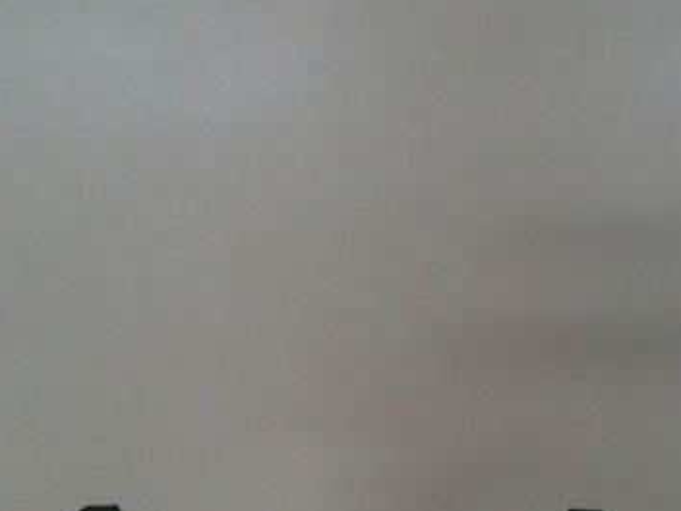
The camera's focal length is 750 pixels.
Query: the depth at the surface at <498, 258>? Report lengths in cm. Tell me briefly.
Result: From the lens, the surface at <498, 258> is about 61.2 centimetres away.
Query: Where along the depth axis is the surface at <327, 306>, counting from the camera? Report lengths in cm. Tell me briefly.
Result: Looking through the camera, the surface at <327, 306> is about 63.0 centimetres away.
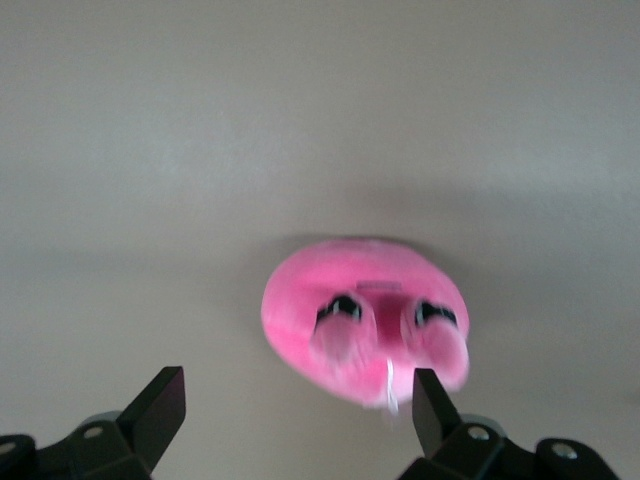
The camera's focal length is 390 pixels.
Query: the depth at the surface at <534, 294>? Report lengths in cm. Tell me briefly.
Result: From the lens, the surface at <534, 294> is about 42.7 centimetres away.
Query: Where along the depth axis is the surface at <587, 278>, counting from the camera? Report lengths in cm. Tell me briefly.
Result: Looking through the camera, the surface at <587, 278> is about 42.2 centimetres away.
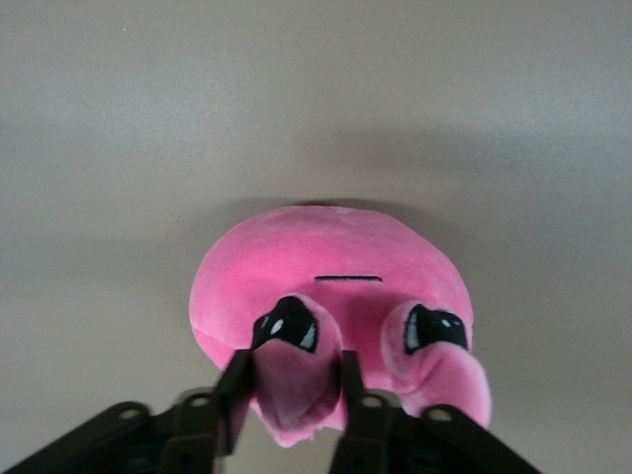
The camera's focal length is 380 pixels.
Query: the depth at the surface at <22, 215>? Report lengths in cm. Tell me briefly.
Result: From the lens, the surface at <22, 215> is about 31.0 centimetres away.
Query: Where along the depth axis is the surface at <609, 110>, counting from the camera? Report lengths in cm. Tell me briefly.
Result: Looking through the camera, the surface at <609, 110> is about 29.1 centimetres away.
